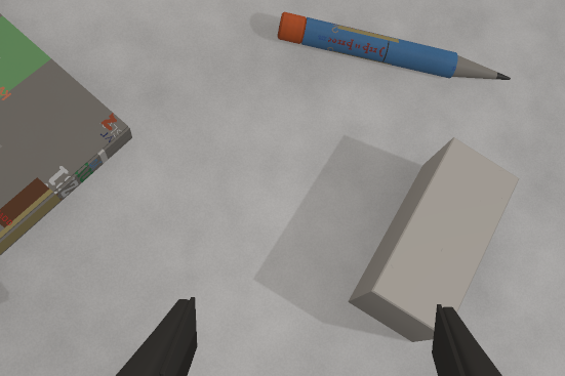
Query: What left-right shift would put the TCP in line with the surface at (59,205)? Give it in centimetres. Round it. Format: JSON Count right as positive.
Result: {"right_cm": -11}
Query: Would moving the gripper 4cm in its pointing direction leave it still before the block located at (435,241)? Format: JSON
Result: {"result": true}
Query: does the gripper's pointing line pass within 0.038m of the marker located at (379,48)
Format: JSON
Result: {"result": false}
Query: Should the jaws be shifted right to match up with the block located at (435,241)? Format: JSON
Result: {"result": true}
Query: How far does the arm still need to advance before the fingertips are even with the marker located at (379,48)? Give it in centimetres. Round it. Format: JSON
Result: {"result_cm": 17}
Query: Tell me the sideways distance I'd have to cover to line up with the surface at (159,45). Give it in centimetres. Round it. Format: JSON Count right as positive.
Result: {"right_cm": -8}
